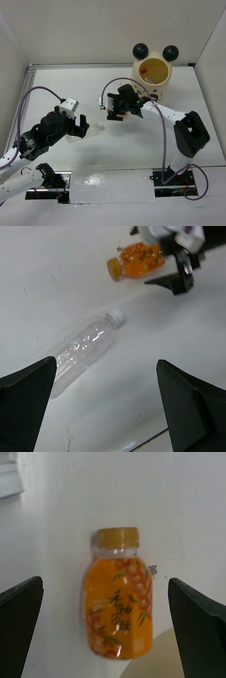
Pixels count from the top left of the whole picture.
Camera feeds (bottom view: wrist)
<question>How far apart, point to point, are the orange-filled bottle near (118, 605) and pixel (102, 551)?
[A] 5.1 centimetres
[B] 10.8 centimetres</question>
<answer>A</answer>
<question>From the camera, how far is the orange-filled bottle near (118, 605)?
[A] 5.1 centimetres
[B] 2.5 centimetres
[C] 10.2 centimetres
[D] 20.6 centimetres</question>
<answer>D</answer>
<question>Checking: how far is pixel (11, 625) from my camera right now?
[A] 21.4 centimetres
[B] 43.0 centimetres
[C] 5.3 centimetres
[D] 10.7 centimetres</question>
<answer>D</answer>
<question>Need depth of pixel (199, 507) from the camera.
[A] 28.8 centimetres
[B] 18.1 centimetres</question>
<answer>A</answer>
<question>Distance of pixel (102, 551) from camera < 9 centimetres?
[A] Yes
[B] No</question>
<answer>B</answer>
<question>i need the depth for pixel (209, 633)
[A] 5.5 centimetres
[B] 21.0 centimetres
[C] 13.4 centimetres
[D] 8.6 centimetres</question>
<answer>D</answer>
